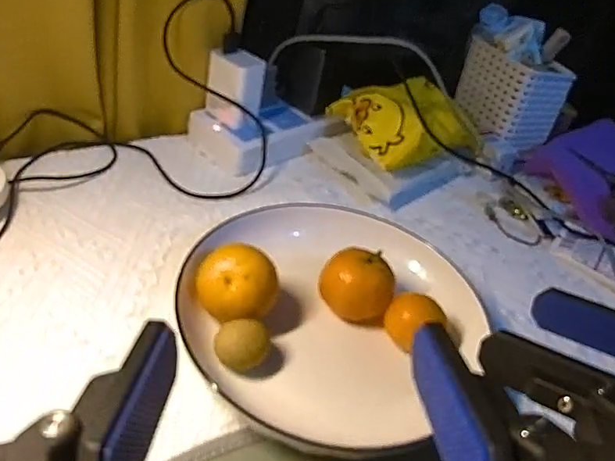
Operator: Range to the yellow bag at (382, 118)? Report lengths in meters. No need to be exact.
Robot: Around 0.39 m
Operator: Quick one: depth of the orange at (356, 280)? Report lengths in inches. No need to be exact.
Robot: Around 10 in
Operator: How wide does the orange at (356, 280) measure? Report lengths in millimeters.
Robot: Around 43 mm
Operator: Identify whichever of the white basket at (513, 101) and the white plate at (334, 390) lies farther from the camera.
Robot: The white basket
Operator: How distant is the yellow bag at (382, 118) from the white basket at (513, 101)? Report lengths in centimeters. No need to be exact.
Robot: Around 17 cm
